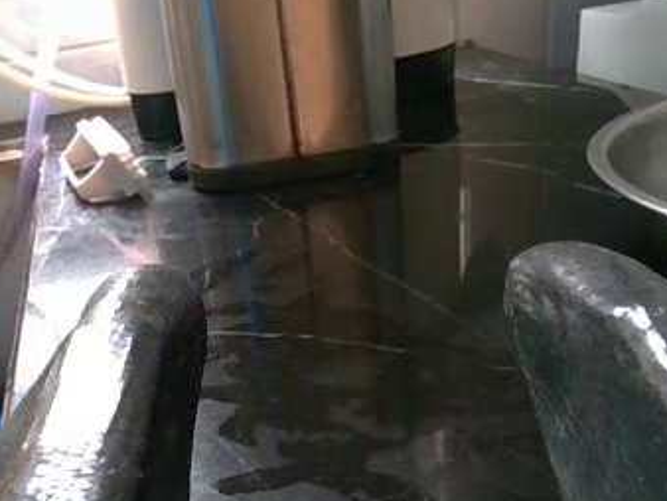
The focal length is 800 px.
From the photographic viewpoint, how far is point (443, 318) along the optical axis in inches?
9.36

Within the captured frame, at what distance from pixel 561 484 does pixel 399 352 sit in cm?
13.0

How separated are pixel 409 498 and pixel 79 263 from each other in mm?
190

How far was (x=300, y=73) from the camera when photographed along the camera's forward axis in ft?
1.157

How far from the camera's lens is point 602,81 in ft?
1.584

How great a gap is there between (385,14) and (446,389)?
0.209 m

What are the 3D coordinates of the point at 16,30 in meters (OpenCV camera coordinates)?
(-0.209, -0.145, 0.503)

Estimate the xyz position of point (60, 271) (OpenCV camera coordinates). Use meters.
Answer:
(-0.109, 0.008, 0.302)

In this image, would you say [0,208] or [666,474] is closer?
[666,474]

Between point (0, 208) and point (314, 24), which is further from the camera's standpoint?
point (0, 208)

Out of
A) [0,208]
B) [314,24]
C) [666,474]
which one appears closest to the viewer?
[666,474]

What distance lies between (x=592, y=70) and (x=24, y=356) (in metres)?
0.435

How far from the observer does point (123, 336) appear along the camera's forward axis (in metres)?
0.071

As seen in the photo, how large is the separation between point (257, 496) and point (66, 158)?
29.7 centimetres

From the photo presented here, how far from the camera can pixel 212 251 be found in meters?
0.306

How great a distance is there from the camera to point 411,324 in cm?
23.6

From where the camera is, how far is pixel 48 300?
27.9 cm

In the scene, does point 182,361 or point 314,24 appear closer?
point 182,361

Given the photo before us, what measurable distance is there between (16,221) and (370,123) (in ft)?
0.901

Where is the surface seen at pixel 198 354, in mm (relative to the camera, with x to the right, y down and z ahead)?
(-15, 11, 86)

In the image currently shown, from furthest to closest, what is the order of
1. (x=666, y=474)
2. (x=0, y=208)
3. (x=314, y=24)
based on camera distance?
(x=0, y=208)
(x=314, y=24)
(x=666, y=474)

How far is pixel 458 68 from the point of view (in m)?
0.534

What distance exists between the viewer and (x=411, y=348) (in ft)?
0.734
